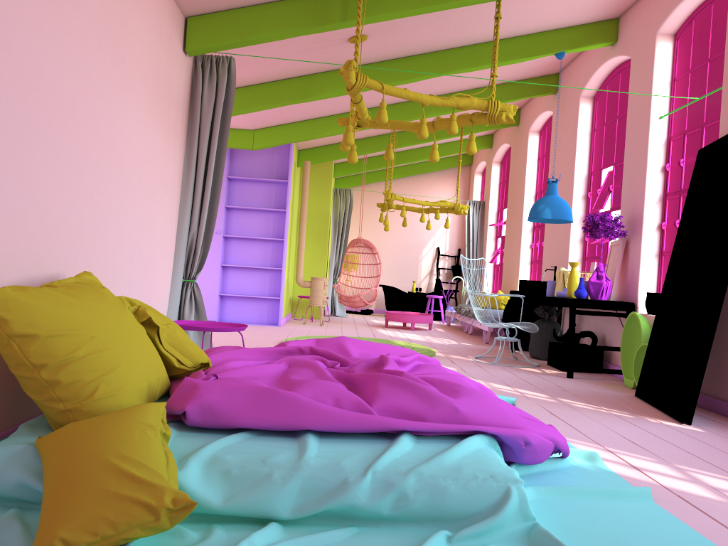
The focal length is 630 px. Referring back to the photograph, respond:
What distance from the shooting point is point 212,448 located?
2.33 metres

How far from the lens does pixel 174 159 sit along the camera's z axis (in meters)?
5.20

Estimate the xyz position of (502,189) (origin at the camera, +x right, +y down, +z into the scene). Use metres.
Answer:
(2.91, -1.91, 13.27)

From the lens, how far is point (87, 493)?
6.08 ft

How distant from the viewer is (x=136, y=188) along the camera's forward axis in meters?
4.31

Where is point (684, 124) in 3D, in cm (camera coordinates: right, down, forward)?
(316, -153, 621)

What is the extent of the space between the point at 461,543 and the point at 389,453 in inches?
16.0

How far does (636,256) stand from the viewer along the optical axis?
656 centimetres

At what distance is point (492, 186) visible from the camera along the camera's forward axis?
13432mm

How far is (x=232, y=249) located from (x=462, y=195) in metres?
7.26

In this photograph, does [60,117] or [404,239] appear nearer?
[60,117]

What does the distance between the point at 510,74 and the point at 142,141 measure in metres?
6.18

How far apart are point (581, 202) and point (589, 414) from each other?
15.1 feet

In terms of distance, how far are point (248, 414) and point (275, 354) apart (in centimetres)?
111

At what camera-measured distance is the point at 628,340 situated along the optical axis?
624 cm

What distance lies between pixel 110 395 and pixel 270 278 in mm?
7963

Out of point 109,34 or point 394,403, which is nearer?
point 394,403

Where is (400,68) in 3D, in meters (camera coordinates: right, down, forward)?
(0.42, -2.45, 7.30)

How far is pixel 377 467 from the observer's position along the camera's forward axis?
7.53 feet

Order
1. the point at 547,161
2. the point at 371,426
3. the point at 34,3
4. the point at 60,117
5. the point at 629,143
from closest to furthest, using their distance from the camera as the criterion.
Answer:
the point at 371,426 < the point at 34,3 < the point at 60,117 < the point at 629,143 < the point at 547,161

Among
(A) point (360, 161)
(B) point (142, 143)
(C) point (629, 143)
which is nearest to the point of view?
(B) point (142, 143)

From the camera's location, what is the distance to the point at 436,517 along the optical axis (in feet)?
7.36

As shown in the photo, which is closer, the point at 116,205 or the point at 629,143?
the point at 116,205
